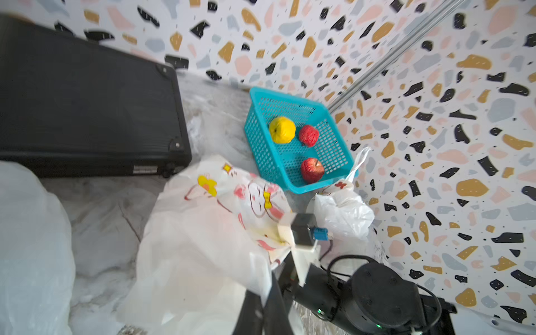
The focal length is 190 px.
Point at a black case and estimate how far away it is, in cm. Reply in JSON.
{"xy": [92, 115], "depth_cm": 25.7}
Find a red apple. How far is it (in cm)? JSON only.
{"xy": [311, 165], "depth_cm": 54.1}
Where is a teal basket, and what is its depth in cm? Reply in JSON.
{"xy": [276, 173], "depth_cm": 40.5}
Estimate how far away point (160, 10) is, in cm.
35.6
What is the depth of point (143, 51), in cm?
40.4
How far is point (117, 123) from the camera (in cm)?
27.2
